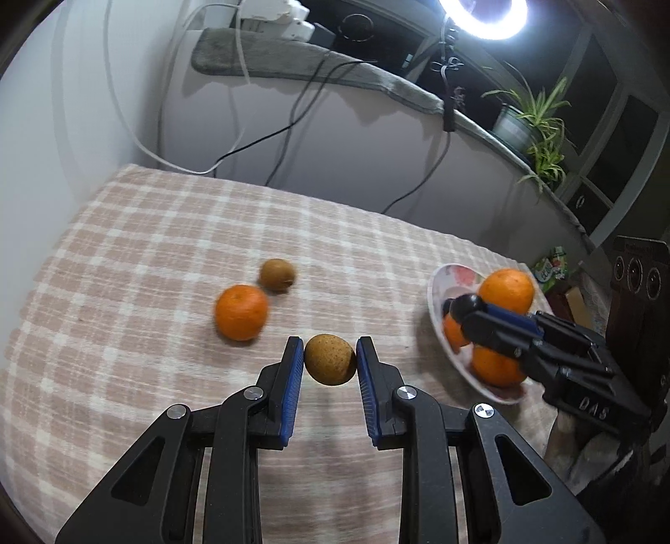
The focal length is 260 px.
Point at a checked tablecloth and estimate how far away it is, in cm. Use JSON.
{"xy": [146, 234], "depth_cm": 19.6}
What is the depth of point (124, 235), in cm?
18.3
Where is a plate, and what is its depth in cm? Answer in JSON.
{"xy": [440, 293], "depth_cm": 25.8}
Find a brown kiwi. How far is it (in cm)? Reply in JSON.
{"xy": [330, 358], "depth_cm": 11.8}
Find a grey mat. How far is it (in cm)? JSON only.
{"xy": [314, 62], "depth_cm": 29.2}
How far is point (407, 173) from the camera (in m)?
0.478
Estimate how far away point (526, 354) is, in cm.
10.6
